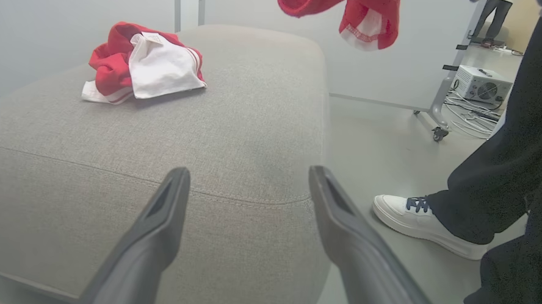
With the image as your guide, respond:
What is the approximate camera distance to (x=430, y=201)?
746mm

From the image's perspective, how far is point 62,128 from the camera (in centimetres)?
35.4

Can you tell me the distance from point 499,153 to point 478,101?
54.47 inches

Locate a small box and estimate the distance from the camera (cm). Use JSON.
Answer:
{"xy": [480, 86], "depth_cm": 168.8}

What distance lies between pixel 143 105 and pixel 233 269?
25.0 cm

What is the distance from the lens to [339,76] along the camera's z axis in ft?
4.164

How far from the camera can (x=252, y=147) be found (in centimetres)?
36.8

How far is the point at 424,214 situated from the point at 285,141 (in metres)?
0.517

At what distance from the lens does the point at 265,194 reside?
330 mm

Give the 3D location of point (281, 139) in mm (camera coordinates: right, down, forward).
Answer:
(12, -17, 397)

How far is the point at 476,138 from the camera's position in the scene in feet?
4.323

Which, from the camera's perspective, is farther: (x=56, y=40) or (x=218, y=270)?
(x=56, y=40)

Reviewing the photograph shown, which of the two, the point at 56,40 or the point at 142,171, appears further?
the point at 56,40

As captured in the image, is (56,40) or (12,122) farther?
(56,40)

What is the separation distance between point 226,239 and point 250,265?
0.129ft

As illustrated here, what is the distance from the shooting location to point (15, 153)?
0.333 m

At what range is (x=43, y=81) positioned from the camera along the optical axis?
0.465m

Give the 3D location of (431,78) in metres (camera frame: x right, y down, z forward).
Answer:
(0.654, -0.299, 1.233)
